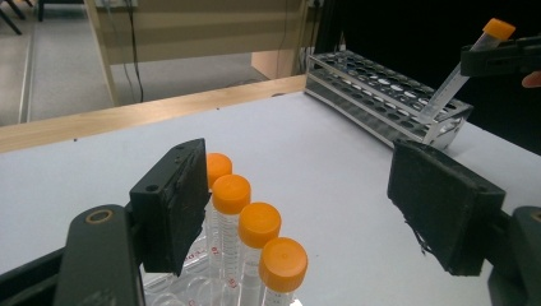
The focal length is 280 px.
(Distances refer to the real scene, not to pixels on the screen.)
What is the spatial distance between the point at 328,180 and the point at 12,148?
0.407 m

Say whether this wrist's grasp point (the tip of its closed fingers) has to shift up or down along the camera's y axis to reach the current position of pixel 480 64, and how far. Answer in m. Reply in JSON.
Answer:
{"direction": "up", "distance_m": 0.083}

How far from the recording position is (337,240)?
27.4 centimetres

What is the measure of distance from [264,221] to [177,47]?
152.3 cm

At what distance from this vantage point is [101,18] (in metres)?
1.224

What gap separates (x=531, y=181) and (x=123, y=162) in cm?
54.1

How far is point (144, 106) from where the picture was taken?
1.548 feet

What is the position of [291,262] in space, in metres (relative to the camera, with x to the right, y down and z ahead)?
(0.009, 0.046, 0.118)

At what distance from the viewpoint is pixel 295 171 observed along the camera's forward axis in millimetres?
350

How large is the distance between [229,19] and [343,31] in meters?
0.624

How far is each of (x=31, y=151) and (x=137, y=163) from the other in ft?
0.417

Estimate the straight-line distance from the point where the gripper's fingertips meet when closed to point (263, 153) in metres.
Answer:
0.261

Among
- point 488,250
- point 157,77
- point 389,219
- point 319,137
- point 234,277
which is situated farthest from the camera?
point 157,77

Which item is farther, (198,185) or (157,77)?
(157,77)

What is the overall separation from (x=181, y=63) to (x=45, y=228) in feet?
7.502

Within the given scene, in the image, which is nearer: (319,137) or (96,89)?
(319,137)

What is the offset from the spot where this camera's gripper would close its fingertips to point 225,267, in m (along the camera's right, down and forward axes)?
(-0.037, 0.068, 0.057)

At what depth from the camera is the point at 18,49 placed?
2185mm

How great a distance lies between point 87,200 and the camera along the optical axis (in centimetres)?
27.9

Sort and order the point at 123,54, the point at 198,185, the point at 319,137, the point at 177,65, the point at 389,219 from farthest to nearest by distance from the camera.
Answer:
the point at 177,65 > the point at 123,54 > the point at 319,137 > the point at 389,219 > the point at 198,185

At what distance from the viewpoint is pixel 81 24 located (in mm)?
2854

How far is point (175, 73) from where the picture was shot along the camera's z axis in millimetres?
2134

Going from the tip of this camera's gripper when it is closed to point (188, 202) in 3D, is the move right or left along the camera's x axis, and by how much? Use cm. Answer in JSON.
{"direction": "left", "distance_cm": 3.4}

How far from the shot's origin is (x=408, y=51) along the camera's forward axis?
116.6cm

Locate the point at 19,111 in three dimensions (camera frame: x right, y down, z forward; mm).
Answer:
(-1388, -231, 1524)

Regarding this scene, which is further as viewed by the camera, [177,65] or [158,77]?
[177,65]

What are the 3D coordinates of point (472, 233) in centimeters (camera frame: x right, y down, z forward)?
(5.2, 2.1, 7.0)
